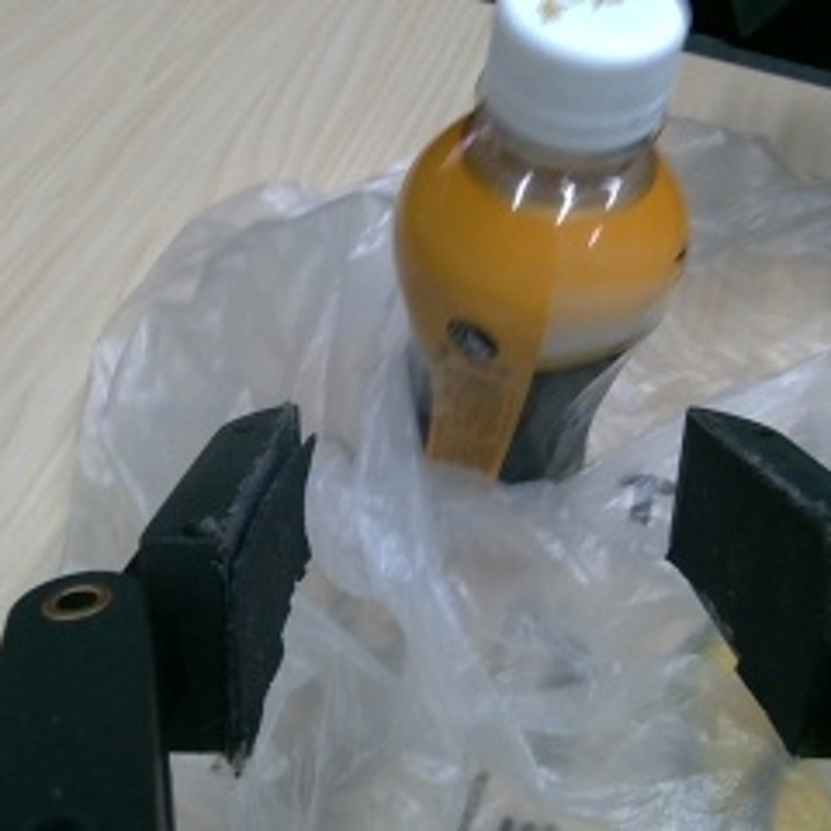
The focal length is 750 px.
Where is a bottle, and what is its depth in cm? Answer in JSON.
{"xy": [541, 209], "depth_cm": 12.7}
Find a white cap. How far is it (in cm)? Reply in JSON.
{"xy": [579, 53], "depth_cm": 10.7}
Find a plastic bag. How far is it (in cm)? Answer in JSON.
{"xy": [569, 652], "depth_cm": 20.6}
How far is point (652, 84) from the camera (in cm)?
11.2
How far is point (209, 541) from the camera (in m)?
0.069
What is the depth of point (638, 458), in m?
0.242
